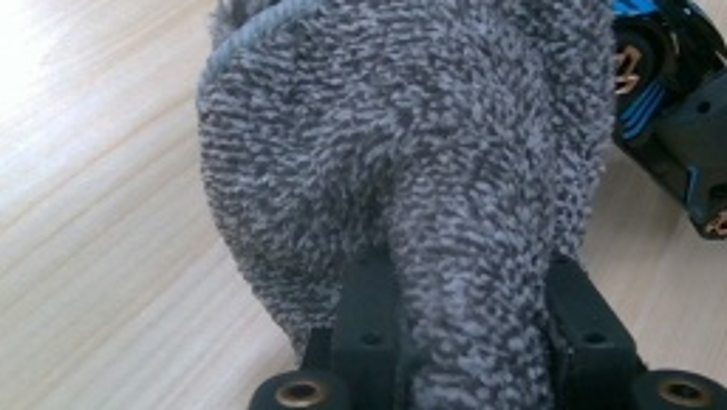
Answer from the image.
Query: How far is it from pixel (74, 360) over to pixel (202, 55) (meters)? Reply in plain English.
Result: Best guess: 0.13 meters.
Query: depth from camera for the grey cloth at (422, 173)
[meters] Reply in plain English.
Result: I'd estimate 0.09 meters.
Query: how far away is pixel (422, 77) from pixel (383, 405)
[meters] Reply in plain English.
Result: Best guess: 0.05 meters.
